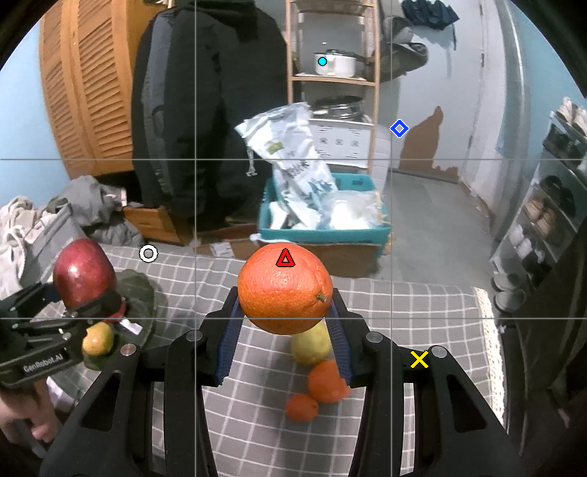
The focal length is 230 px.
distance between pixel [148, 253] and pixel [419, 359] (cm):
57.2
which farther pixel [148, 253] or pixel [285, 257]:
pixel [148, 253]
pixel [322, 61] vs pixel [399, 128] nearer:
pixel [322, 61]
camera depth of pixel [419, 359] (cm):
6.4
